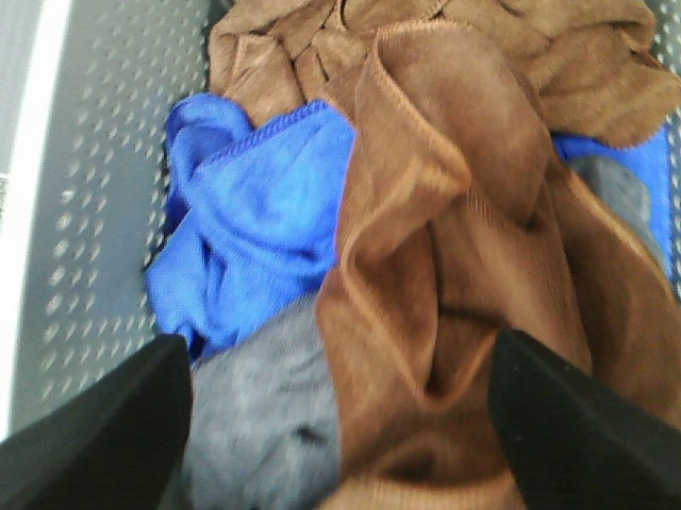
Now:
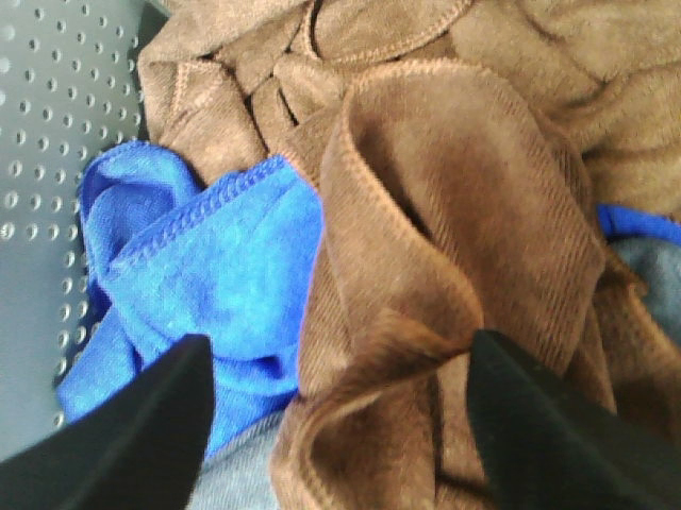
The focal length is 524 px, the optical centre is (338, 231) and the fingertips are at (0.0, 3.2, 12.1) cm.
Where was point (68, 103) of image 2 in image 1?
[163, 57]
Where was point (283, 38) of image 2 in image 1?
[320, 17]
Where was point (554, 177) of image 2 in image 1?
[517, 92]
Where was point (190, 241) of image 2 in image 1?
[252, 158]
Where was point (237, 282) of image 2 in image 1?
[286, 191]
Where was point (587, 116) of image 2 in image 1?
[541, 62]
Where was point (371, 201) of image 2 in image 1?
[394, 104]
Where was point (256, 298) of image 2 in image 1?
[301, 200]
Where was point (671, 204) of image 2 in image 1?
[602, 125]
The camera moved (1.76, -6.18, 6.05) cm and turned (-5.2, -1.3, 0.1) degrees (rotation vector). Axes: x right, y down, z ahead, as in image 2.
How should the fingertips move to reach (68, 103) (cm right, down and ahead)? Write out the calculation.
Same point in image 1: (163, 57)
Lens distortion: small
Corrected for the turn = (163, 57) rotated by (5.2, 1.3, -0.1) degrees = (170, 4)
Disparity in x = 170 - 68 = 102 px
Pixels from centre = 170 - 338 = -168 px
Depth = (focal length * move right - pixels from centre * move ahead) / disparity = (524 * 1.76 - (-168) * 6.05) / 102 = (922.24 - (-1016.4)) / 102 = 1938.64 / 102 = 19.0 cm
Right of the camera = (x - centre x) * depth / focal length = (68 - 338) * 19.0 / 524 = -9.8 cm
Down from the camera = (y - centre y) * depth / focal length = (103 - 231) * 19.0 / 524 = -4.6 cm
Offset = (right, down, depth) - fingertips = (-9.8, -4.6, 19.0) - (0.0, 3.2, 12.1) = (-9.8, -7.8, 6.9) cm
Would closing now pinch that exact spot? no
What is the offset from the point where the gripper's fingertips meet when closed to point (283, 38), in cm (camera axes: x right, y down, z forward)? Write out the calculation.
Same point in image 1: (320, 17)
Lens distortion: small
Corrected for the turn = (320, 17) rotated by (5.2, 1.3, -0.1) degrees = (331, -41)
Disparity in y = -41 - 38 = -79 px
Pixels from centre = -41 - 231 = -272 px
Depth = (focal length * move down - pixels from centre * move ahead) / disparity = (524 * (-6.18) - (-272) * 6.05) / (-79) = (-3238.32 - (-1645.6)) / (-79) = -1592.72 / (-79) = 20.2 cm
Right of the camera = (x - centre x) * depth / focal length = (283 - 338) * 20.2 / 524 = -2.1 cm
Down from the camera = (y - centre y) * depth / focal length = (38 - 231) * 20.2 / 524 = -7.4 cm
Offset = (right, down, depth) - fingertips = (-2.1, -7.4, 20.2) - (0.0, 3.2, 12.1) = (-2.1, -10.6, 8.1) cm
Would closing now pinch that exact spot? no
